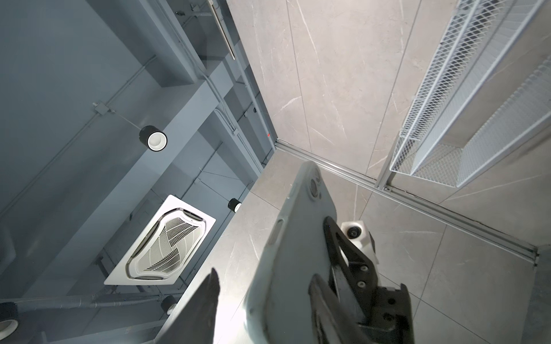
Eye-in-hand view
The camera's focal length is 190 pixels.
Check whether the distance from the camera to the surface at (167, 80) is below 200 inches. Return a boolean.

True

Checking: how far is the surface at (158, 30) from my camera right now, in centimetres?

It's about 171.8 centimetres away.

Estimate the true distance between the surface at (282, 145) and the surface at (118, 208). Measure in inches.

Roughly 70.2 inches in a straight line.

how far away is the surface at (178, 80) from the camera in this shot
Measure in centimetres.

Approximately 230.1 centimetres.

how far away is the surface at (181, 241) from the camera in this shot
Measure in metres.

It's about 2.322 metres away.

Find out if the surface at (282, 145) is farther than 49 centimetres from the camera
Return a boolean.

True

